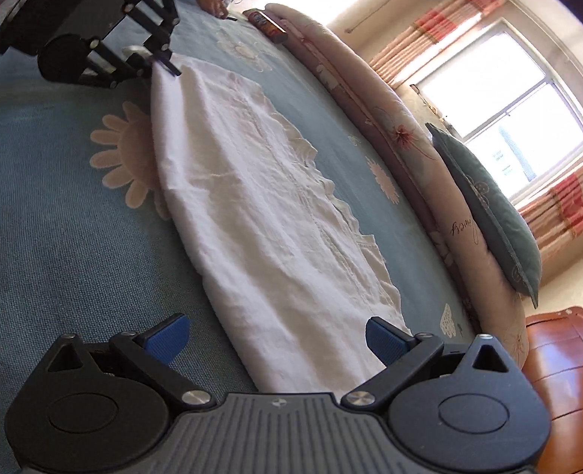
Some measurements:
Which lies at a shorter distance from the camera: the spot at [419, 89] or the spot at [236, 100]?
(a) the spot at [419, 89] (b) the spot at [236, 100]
b
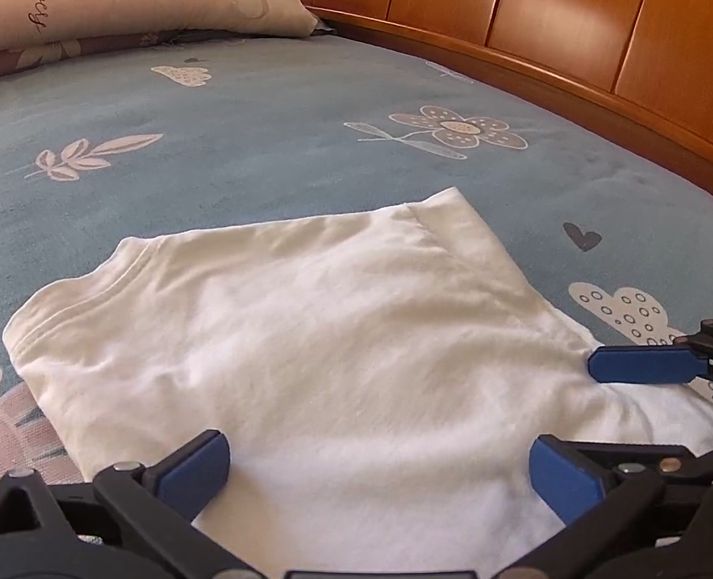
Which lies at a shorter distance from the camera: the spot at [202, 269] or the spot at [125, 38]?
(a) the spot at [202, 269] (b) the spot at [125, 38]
a
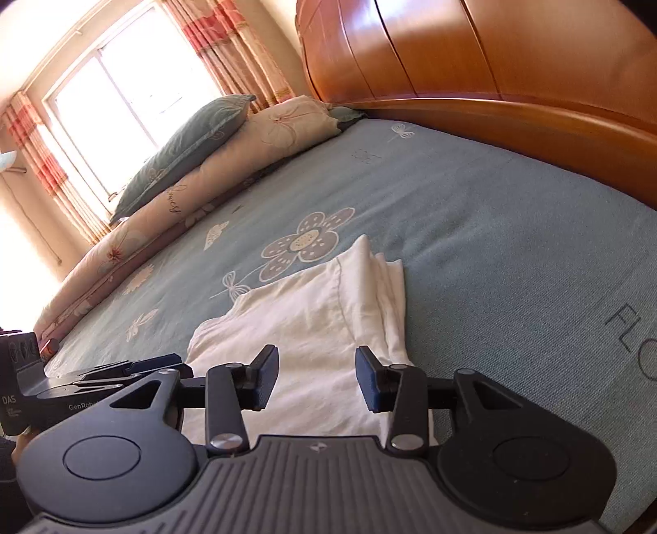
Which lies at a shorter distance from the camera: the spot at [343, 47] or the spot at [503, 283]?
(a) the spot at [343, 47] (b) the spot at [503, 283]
b
